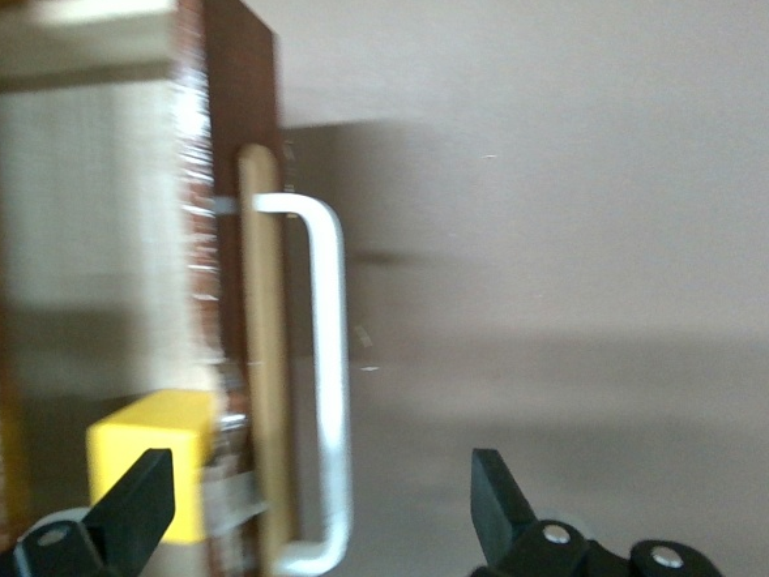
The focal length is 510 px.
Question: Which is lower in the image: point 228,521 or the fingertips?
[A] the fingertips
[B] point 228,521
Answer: [B]

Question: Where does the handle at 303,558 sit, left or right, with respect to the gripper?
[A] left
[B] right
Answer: [A]

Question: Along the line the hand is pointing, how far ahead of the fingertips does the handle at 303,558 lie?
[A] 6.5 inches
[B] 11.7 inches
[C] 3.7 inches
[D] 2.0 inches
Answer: [D]

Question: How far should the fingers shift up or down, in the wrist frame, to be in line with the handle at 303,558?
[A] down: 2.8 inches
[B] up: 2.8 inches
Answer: [A]

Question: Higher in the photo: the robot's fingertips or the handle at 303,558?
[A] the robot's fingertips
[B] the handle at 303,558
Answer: [A]

